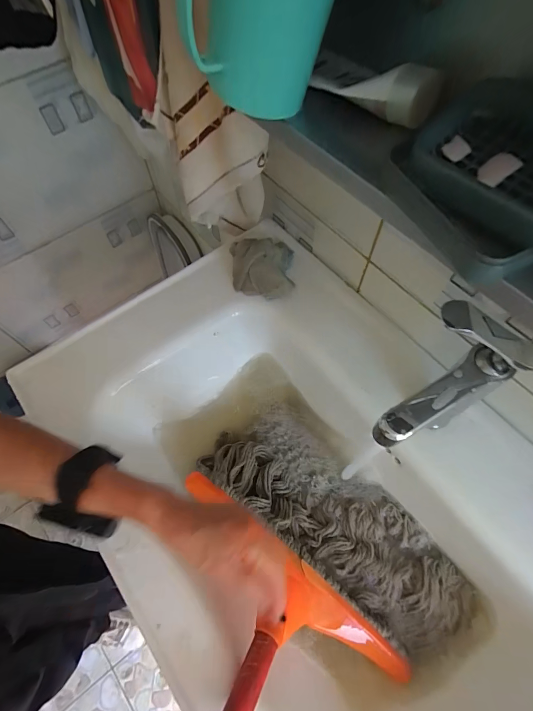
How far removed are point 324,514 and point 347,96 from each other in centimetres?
44.5

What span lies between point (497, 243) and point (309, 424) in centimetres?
36.0

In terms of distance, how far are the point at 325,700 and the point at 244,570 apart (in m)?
0.253

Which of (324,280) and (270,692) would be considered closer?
(270,692)

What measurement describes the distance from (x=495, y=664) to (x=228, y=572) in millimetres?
349

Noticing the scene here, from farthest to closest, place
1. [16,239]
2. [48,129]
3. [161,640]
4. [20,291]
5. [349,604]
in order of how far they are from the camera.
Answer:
[20,291] > [16,239] > [48,129] > [349,604] > [161,640]

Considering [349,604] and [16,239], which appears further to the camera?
[16,239]

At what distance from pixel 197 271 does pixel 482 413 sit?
0.439 metres

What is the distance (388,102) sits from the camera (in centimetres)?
26.7

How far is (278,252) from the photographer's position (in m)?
0.519

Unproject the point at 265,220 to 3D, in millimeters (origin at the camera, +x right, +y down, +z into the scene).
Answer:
(-3, -217, 581)

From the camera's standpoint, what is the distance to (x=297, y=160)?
1.365 ft

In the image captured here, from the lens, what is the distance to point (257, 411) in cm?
52.3

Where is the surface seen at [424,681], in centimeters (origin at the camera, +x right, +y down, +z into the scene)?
(18.6, 38.4, 34.7)

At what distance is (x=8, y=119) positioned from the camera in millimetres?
663

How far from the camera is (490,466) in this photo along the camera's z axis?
0.397 metres

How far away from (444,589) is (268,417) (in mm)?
320

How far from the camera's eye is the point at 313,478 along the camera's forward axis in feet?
1.533

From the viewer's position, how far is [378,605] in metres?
0.388

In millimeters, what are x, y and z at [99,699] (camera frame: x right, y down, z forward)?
(-466, 959, 798)

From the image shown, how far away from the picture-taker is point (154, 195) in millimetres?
941

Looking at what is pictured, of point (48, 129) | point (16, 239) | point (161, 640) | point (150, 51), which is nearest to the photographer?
point (161, 640)

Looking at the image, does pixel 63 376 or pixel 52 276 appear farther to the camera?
pixel 52 276
